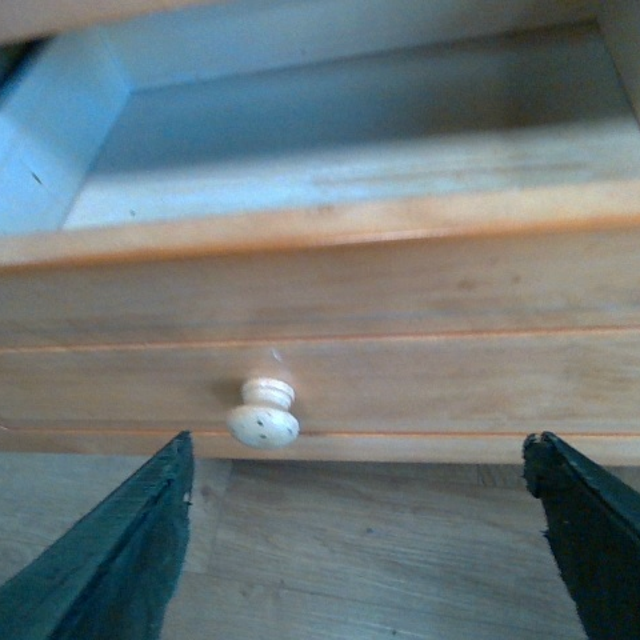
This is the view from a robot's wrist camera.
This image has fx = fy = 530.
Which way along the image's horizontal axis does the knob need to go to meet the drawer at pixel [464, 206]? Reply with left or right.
Right.
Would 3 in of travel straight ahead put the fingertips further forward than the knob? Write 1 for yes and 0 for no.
1
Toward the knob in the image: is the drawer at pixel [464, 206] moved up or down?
Down.
